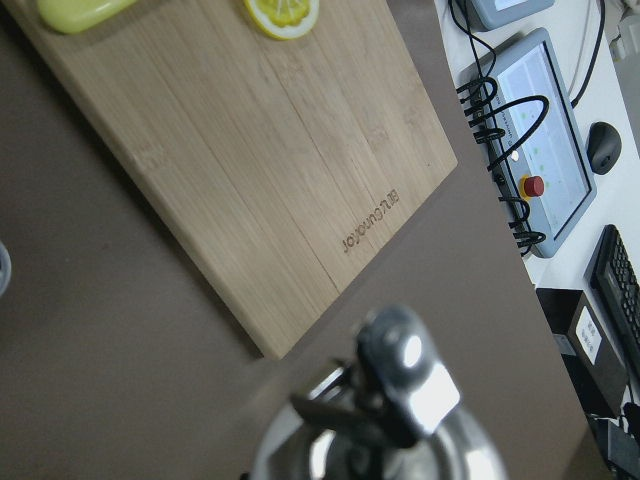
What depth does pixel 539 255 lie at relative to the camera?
0.684 meters

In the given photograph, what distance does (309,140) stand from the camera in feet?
1.000

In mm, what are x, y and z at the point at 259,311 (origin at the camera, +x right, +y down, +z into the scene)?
(-37, 44, 280)

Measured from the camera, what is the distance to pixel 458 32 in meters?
0.597

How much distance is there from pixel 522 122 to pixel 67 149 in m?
0.599

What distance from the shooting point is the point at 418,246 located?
39.4 centimetres

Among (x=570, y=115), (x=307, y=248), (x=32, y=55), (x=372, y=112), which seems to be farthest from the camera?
(x=570, y=115)

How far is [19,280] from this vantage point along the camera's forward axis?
0.714ft

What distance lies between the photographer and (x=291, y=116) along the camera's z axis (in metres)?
0.297

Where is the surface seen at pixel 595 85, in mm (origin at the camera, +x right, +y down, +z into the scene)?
(520, -290, 874)

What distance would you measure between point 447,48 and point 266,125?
401 mm

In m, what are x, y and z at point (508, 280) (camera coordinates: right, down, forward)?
(0.194, 0.043, 0.479)

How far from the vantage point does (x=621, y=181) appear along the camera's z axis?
3.074 feet

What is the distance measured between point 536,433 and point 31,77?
554 millimetres

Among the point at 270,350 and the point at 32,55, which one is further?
the point at 270,350

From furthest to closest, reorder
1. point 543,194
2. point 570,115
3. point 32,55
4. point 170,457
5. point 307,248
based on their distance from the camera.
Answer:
point 570,115 → point 543,194 → point 307,248 → point 170,457 → point 32,55

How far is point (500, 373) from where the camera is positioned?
0.465 meters

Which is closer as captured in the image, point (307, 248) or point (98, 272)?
point (98, 272)

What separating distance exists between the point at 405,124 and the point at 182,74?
0.592ft

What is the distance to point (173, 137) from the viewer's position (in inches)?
9.80

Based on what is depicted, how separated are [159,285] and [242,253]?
0.049 meters

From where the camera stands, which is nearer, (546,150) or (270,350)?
(270,350)

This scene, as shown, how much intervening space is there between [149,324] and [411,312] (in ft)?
0.692
